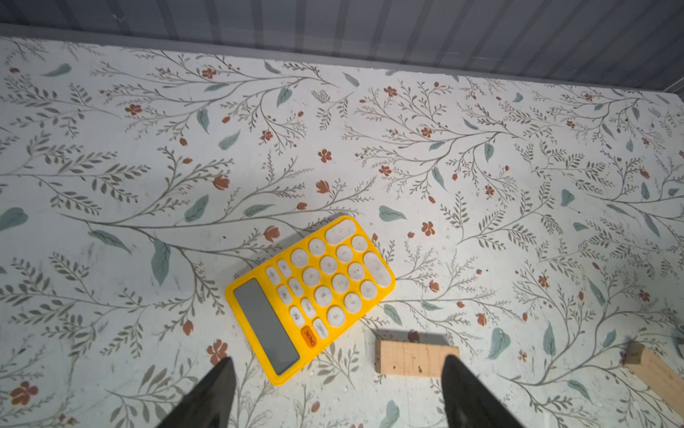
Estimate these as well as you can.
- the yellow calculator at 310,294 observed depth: 0.237 m
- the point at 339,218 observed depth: 0.279 m
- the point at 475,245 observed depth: 0.308 m
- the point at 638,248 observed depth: 0.355 m
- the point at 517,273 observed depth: 0.304 m
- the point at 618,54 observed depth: 0.477 m
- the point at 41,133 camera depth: 0.261 m
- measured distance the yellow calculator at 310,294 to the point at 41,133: 0.306 m
